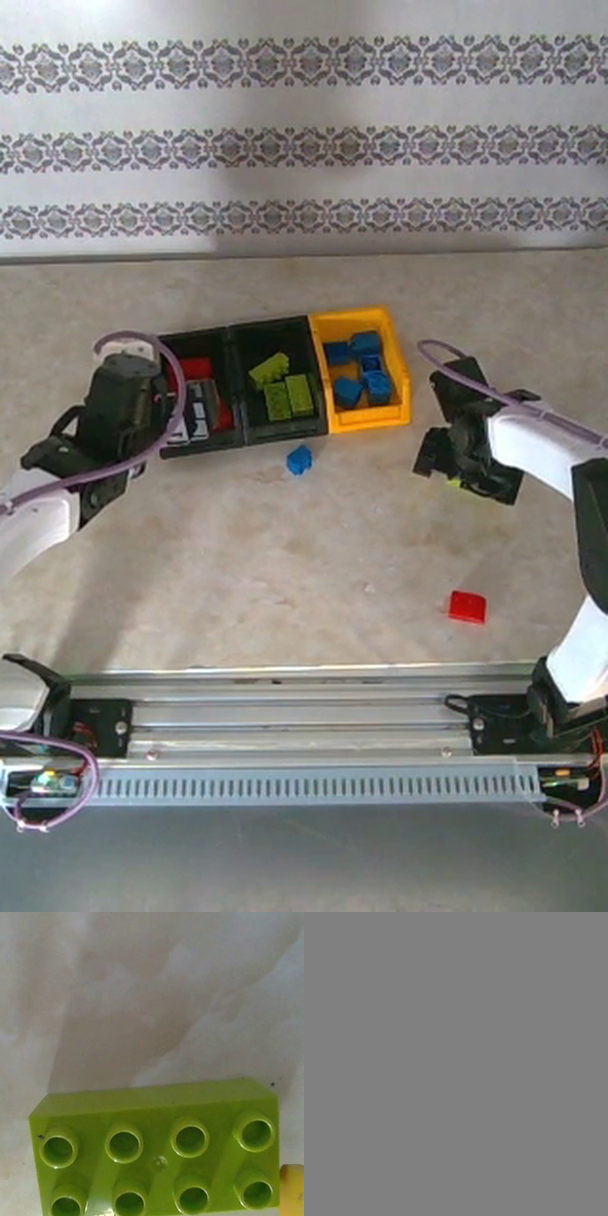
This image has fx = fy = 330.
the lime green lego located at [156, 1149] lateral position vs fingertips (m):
right 0.007
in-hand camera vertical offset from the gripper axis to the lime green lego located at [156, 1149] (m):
up 0.016
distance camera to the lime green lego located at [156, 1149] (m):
0.081
